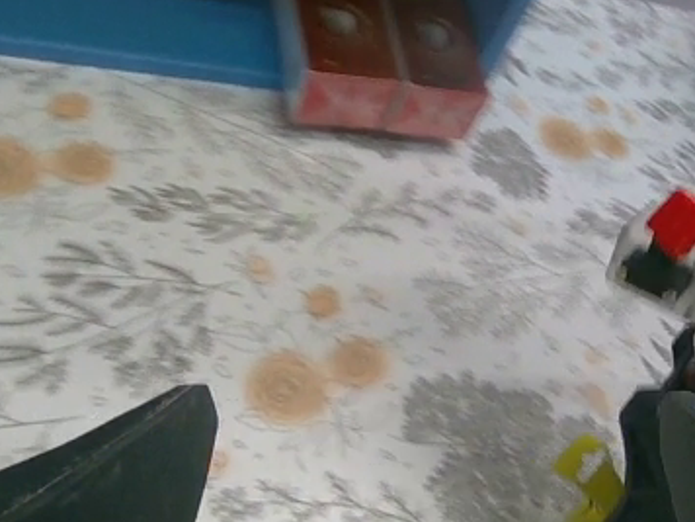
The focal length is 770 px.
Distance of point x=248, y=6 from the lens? 50.3 centimeters
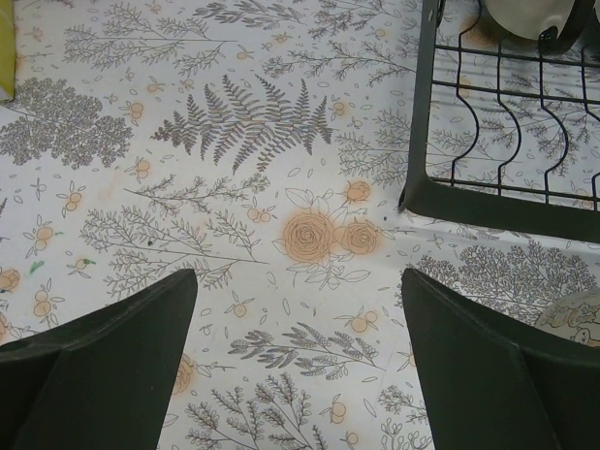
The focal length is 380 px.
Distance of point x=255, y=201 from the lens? 31.2 centimeters
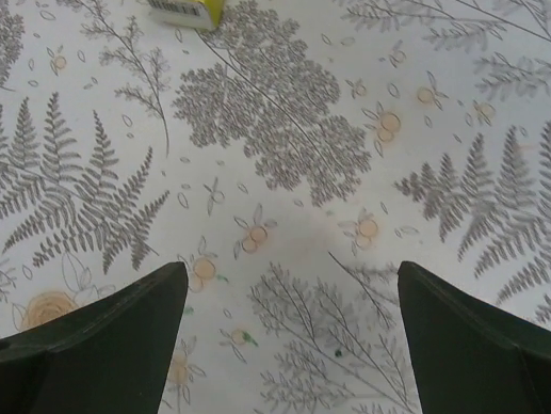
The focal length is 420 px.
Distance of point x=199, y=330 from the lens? 23.6 centimeters
